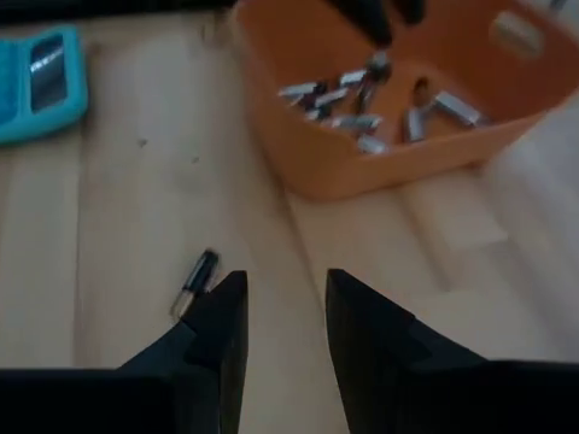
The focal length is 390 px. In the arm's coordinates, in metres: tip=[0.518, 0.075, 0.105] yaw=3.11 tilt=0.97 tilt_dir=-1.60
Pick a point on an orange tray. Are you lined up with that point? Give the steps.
Orange tray: at (303, 46)
Going straight down, the gripper lands at: (262, 382)
Gap right in the picture ≈ 0.037 m
Gap up in the picture ≈ 0.234 m
Picture right, in the arm's axes = (cos(yaw), sin(yaw)) = (cos(3.11), sin(3.11)) = (-1.000, 0.032)
Picture up, in the arm's axes = (-sin(yaw), cos(yaw)) = (-0.032, -1.000)
Move = gap right * picture right + gap up * picture up = 0.037 * (-1.000, 0.032) + 0.234 * (-0.032, -1.000) = (-0.044, -0.233) m
Target = tip + move = (0.518, 0.075) + (-0.044, -0.233) = (0.474, -0.158) m
Distance to move = sqrt((-0.044)^2 + (-0.233)^2) = 0.237 m
Lined up (within 0.02 m)? 0.237 >= 0.02, so no
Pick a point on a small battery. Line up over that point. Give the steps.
Small battery: at (448, 103)
Going straight down, the gripper lands at: (262, 382)
Gap right in the picture ≈ 0.152 m
Gap up in the picture ≈ 0.206 m
Picture right, in the arm's axes = (cos(yaw), sin(yaw)) = (cos(3.11), sin(3.11)) = (-1.000, 0.032)
Picture up, in the arm's axes = (-sin(yaw), cos(yaw)) = (-0.032, -1.000)
Move = gap right * picture right + gap up * picture up = 0.152 * (-1.000, 0.032) + 0.206 * (-0.032, -1.000) = (-0.159, -0.201) m
Target = tip + move = (0.518, 0.075) + (-0.159, -0.201) = (0.359, -0.126) m
Distance to move = sqrt((-0.159)^2 + (-0.201)^2) = 0.256 m
Already lined up (within 0.02 m)? 0.256 >= 0.02, so no
